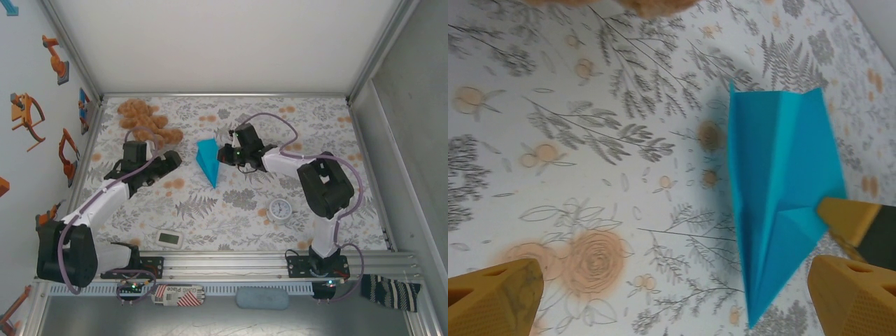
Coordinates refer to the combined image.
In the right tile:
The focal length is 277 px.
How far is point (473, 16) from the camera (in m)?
0.150
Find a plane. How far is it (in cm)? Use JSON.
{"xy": [784, 190], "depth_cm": 21.7}
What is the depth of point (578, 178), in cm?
17.9
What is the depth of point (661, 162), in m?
0.218
